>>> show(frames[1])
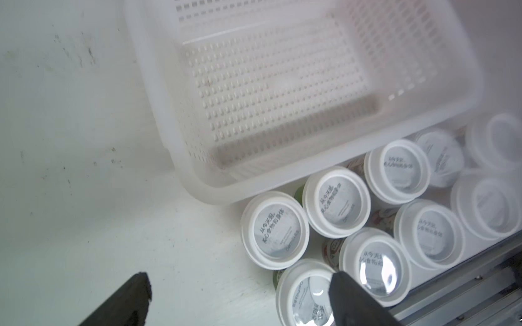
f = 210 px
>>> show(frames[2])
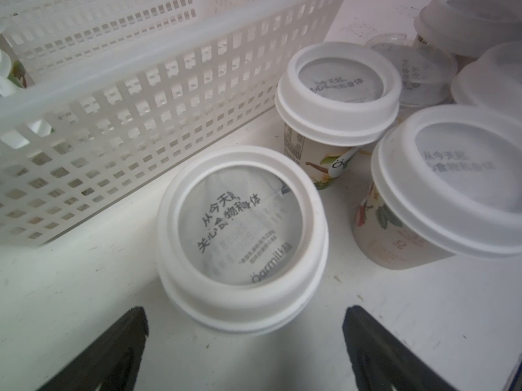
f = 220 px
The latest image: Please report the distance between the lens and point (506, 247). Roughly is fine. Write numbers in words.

nine centimetres

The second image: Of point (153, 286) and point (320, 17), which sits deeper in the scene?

point (320, 17)

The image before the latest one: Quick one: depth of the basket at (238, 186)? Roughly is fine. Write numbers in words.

nineteen centimetres

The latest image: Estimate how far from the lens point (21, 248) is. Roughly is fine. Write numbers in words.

fifteen centimetres

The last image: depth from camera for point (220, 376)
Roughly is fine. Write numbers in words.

twelve centimetres

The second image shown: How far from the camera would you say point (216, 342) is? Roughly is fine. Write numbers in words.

thirteen centimetres

